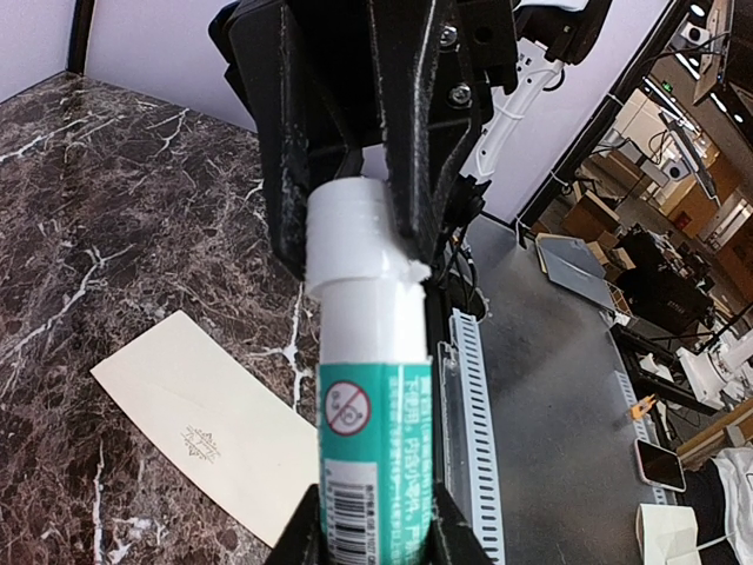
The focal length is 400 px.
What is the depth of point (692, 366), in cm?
72.9
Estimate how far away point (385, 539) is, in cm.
6.3
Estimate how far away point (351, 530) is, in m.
0.064
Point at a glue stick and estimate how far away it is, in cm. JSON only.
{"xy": [374, 367], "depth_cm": 7.0}
